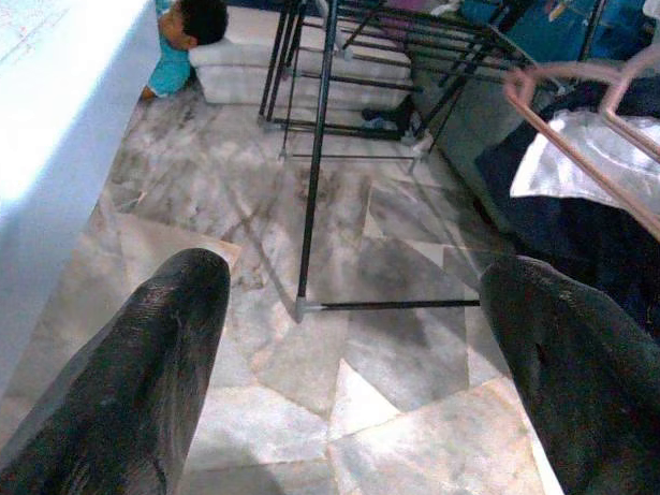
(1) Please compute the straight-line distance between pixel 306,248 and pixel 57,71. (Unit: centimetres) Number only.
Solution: 65
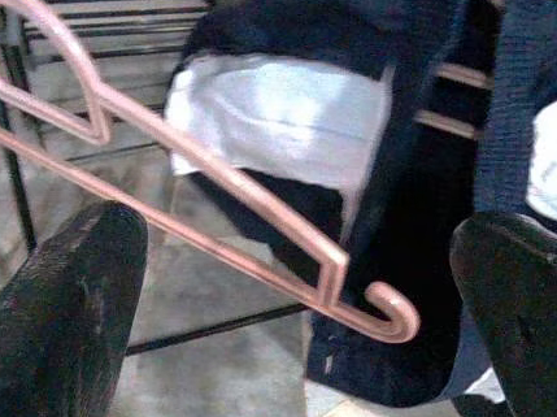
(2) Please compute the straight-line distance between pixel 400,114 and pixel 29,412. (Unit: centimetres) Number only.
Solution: 25
